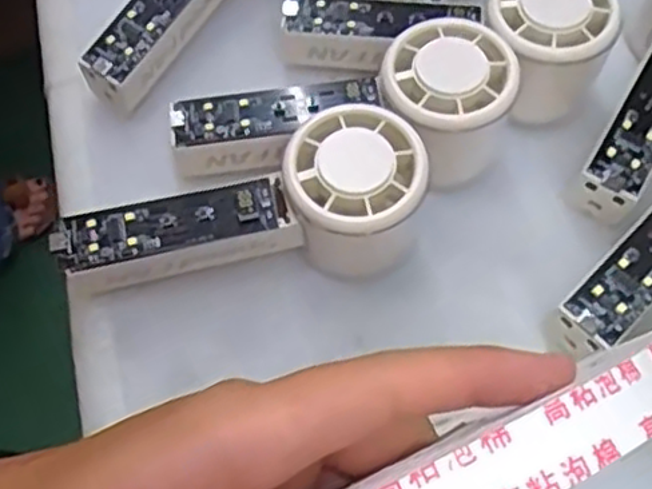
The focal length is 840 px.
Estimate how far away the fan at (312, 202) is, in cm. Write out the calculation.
Edges: (76, 295), (425, 147)
Physical span ~ 16.0 cm
Span in the image = sqrt((425 - 76)**2 + (295 - 147)**2) = 379 px
Distance from the camera = focal length * physical span / span in the image = 840 * 16.0 / 379 = 35.5 cm
